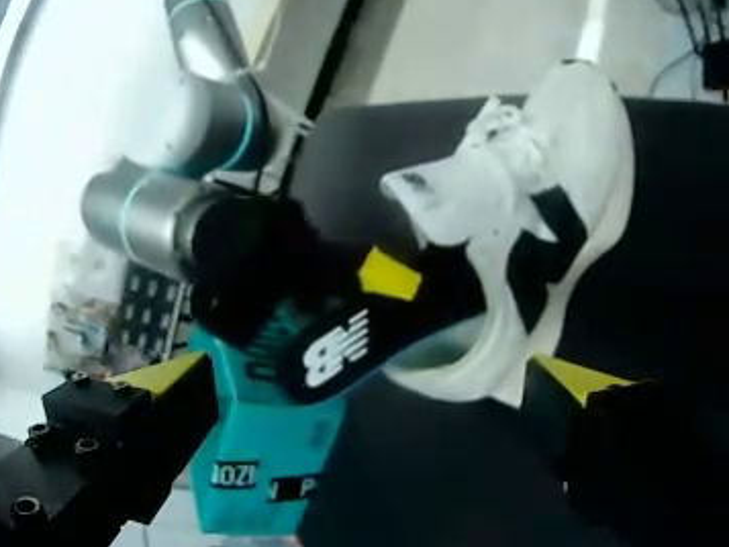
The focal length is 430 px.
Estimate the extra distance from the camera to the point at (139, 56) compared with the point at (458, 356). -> Something like 213 cm.
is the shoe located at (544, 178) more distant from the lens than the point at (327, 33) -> no
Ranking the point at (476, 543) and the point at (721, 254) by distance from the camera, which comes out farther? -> Looks like the point at (476, 543).
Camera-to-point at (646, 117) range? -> About 27 cm.
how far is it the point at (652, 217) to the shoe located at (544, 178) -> I get 9 cm.
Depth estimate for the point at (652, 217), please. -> Its depth is about 26 cm.
